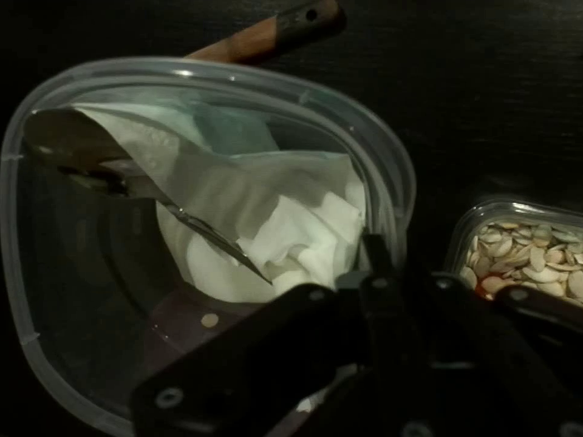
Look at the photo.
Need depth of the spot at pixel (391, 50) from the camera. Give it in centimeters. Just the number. 32.8
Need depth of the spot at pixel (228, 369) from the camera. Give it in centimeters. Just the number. 9.3
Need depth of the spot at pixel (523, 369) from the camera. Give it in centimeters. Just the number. 8.4
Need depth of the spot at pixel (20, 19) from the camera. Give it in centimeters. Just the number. 41.3
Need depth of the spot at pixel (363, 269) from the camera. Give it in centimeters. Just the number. 15.2
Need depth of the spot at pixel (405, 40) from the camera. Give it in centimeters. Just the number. 32.3
